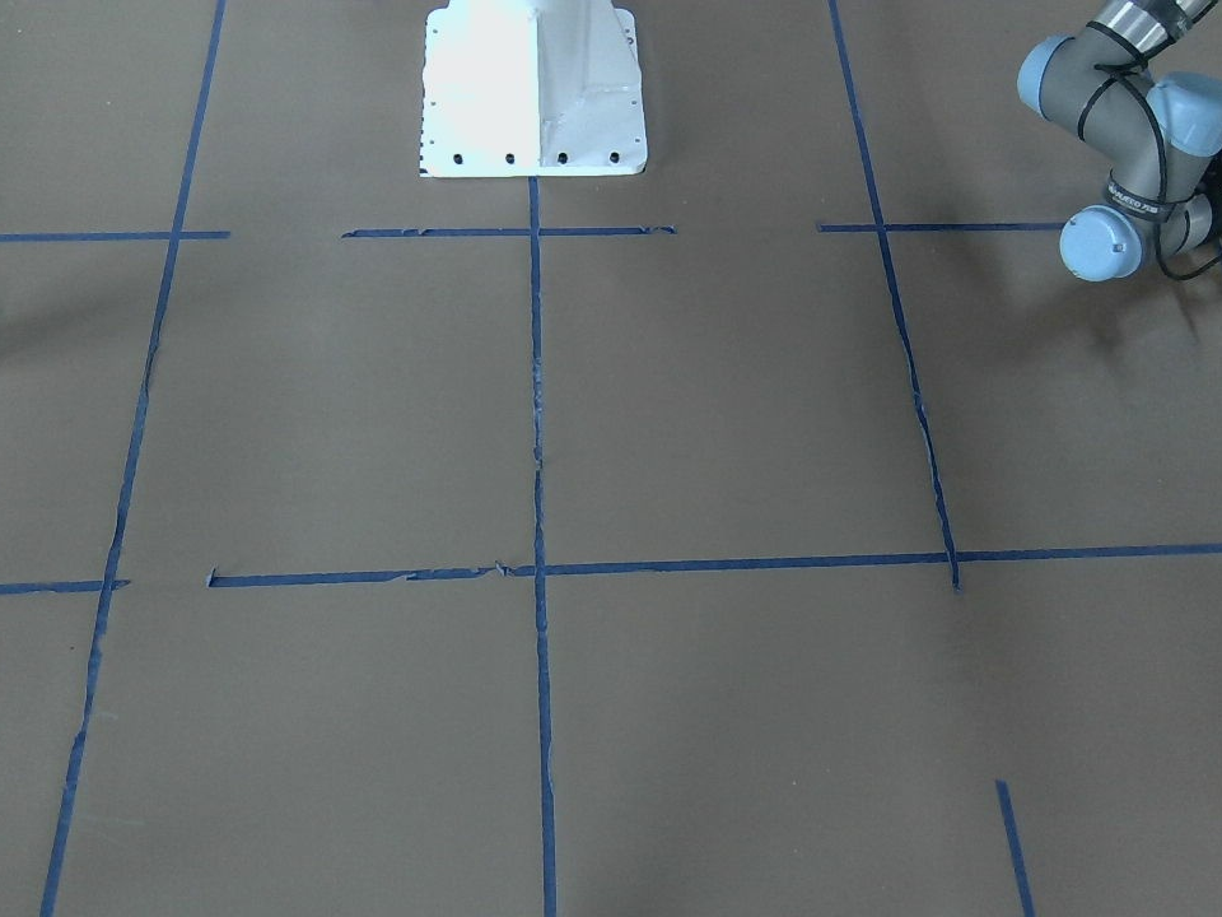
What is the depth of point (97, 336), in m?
0.919
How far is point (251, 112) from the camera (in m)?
1.054
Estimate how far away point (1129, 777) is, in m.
0.781
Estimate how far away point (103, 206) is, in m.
0.983
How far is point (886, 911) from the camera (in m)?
0.728
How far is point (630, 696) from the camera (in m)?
0.788
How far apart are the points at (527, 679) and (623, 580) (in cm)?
12.8
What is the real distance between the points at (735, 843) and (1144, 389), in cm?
65.5
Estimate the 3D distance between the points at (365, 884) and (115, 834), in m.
0.212
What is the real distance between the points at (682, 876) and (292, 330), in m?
0.654
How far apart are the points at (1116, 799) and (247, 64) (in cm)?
121.9
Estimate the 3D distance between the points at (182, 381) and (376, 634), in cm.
34.0
